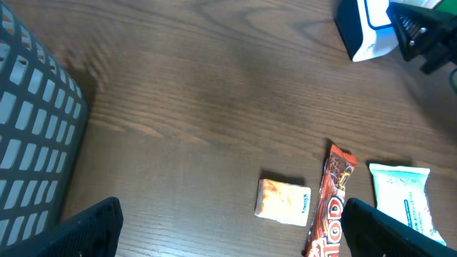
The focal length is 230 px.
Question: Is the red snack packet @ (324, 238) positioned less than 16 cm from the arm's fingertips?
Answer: Nope

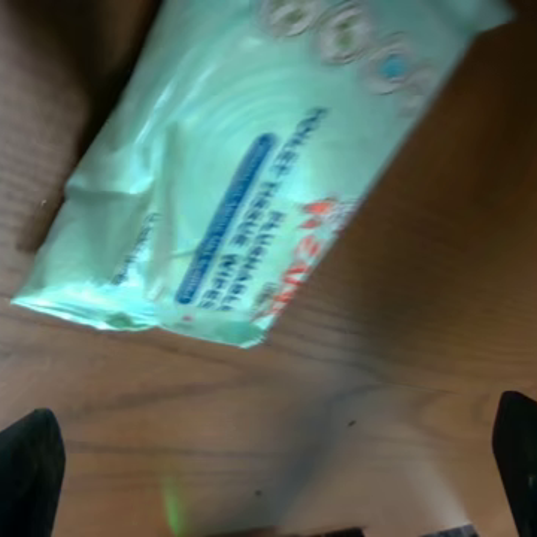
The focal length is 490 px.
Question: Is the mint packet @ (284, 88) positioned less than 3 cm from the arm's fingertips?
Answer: Nope

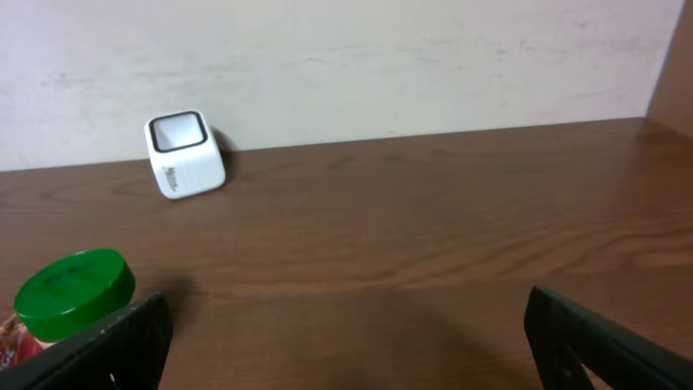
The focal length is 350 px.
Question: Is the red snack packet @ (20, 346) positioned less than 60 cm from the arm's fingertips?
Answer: Yep

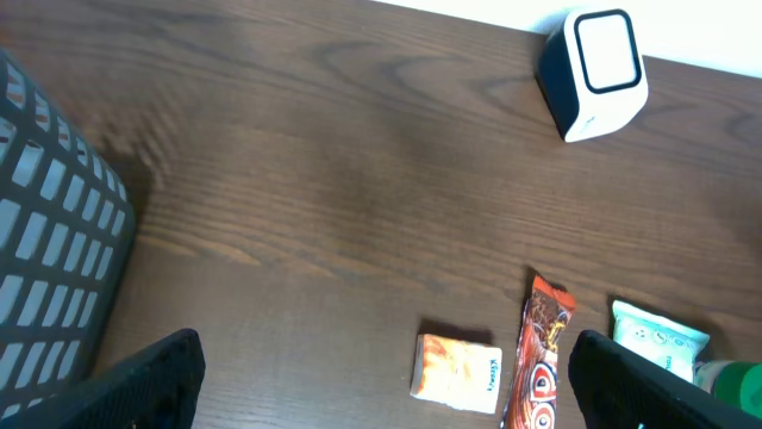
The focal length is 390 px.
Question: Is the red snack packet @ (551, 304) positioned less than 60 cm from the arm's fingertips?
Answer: Yep

